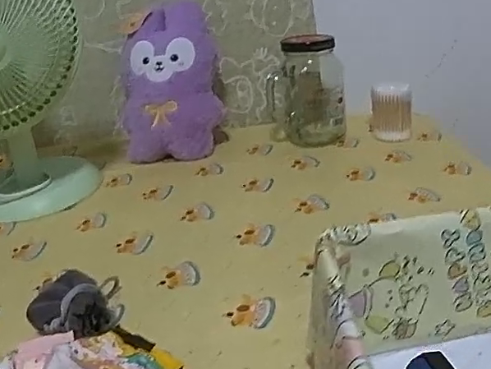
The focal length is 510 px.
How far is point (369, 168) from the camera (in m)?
0.568
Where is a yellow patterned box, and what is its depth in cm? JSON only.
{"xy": [426, 280], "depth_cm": 26.6}
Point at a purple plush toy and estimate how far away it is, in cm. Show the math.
Location: (171, 54)
Edge pixels: (125, 83), (213, 79)
Apparent span = sqrt((213 - 125)**2 + (83 - 79)**2) = 88 px
Real span ~ 11.8 cm
Depth = focal length * real span / apparent span = 510 * 11.8 / 88 = 68.4 cm
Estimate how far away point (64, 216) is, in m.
0.569
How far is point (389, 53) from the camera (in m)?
0.706
